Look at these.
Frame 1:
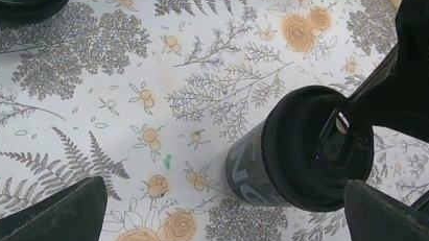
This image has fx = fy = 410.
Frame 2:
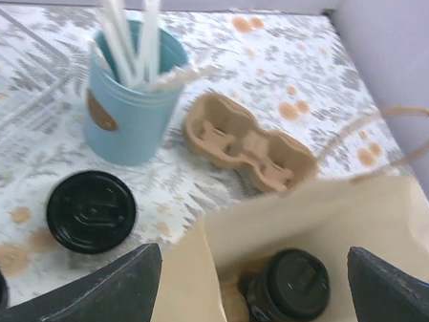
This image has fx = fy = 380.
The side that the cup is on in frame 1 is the right.
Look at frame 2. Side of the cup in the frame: left.
